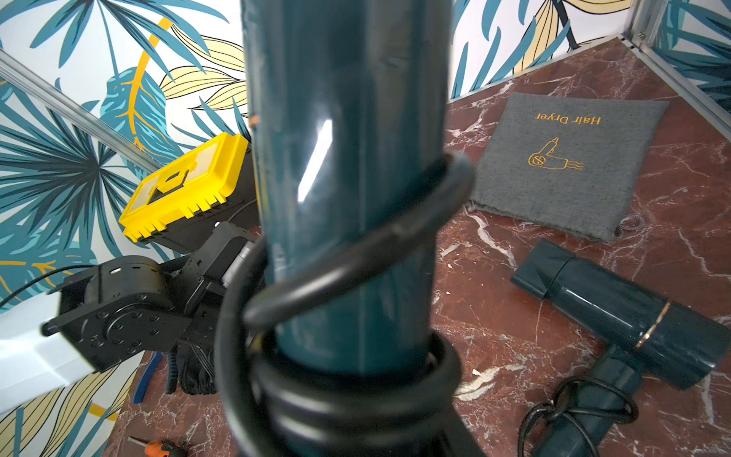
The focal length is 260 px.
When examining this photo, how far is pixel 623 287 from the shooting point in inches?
10.13

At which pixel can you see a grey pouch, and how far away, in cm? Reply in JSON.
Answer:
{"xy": [569, 190], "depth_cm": 37.5}

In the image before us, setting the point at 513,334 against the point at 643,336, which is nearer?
the point at 643,336

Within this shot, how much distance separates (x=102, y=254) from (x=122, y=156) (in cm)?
27.1

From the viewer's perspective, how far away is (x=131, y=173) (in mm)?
755

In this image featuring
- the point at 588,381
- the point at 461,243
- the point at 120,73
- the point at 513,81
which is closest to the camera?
the point at 588,381

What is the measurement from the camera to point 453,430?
63 millimetres

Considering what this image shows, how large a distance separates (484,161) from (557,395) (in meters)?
0.333

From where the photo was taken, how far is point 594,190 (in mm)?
358

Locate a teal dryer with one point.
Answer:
(348, 198)

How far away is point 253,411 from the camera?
61 mm

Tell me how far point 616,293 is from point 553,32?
50.9 cm

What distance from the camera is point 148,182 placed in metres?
0.684

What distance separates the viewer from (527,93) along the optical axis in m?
0.504

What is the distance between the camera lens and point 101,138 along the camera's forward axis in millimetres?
698

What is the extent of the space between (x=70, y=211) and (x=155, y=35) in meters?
0.444

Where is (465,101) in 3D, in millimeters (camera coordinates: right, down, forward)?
(237, -256, 569)

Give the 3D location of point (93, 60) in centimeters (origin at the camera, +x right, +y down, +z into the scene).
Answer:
(-59.3, -34.2, 57.0)

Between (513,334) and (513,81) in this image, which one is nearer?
(513,334)
